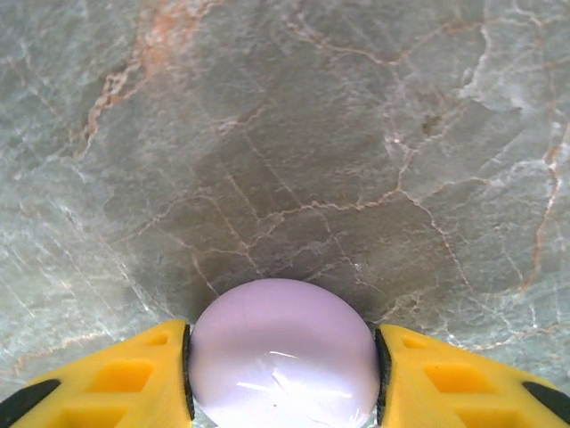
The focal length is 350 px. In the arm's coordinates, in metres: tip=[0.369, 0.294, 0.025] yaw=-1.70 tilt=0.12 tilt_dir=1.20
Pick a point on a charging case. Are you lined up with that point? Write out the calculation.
Charging case: at (283, 343)
Spot straight below the gripper: (289, 342)
Offset right in the image ~ 0.000 m
Offset up in the image ~ 0.011 m
Image right, in the arm's axes = (cos(yaw), sin(yaw)) = (cos(-1.70), sin(-1.70)) = (-0.129, -0.992)
Image up, in the arm's axes = (-sin(yaw), cos(yaw)) = (0.992, -0.129)
Move = offset right * image right + offset up * image up = 0.000 * (-0.129, -0.992) + 0.011 * (0.992, -0.129) = (0.011, -0.001) m
Target = tip + move = (0.369, 0.294) + (0.011, -0.001) = (0.380, 0.293) m
Length of the move = sqrt(0.011**2 + (-0.001)**2) = 0.011 m
Lined up (within 0.02 m)? 0.011 < 0.02, so yes
